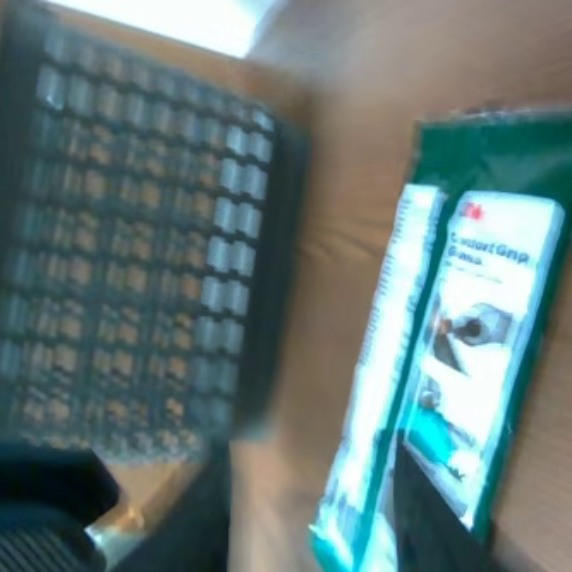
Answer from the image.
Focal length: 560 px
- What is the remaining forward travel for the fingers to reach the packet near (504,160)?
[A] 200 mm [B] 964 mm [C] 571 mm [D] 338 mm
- A
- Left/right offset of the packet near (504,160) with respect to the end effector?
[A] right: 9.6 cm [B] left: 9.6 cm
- A
